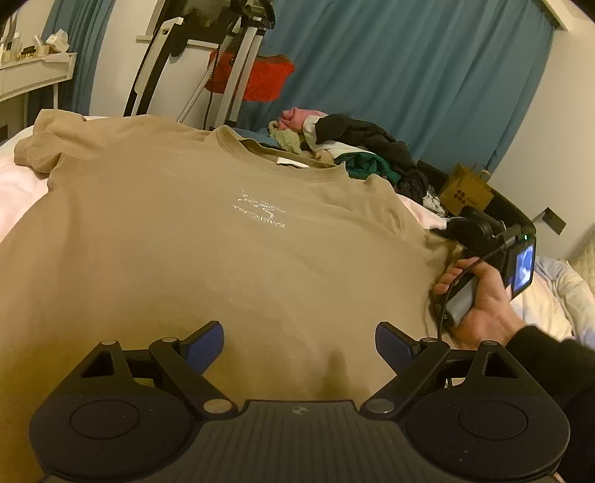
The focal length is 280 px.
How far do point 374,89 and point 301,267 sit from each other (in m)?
1.410

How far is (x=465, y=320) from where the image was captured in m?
0.263

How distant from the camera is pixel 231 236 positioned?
24.0 cm

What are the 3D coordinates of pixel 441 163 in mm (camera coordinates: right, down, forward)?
(898, -595, 1534)

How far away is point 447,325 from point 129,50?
193.3 centimetres

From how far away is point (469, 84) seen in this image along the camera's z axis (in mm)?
1194

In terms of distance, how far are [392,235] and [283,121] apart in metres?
0.994

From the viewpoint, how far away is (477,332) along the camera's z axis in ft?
0.810

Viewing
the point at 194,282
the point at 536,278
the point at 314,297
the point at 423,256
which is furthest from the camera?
the point at 536,278

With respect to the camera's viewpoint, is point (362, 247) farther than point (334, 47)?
No

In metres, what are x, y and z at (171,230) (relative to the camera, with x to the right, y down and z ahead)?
(-0.110, -0.022, 0.217)

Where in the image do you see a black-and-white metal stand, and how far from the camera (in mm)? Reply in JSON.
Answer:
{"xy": [238, 67], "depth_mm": 744}

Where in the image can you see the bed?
(19, 186)

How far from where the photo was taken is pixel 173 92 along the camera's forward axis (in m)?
1.232

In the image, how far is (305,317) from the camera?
0.676 feet

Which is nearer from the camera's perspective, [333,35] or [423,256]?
[423,256]

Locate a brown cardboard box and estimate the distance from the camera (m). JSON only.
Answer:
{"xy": [466, 190], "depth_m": 1.382}

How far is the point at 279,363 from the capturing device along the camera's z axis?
6.62 inches

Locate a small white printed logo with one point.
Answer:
[260, 212]

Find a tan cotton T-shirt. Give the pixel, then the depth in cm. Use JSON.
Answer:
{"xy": [193, 238], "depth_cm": 22.1}

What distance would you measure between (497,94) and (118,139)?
1.992 meters

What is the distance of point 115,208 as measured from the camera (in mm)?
213
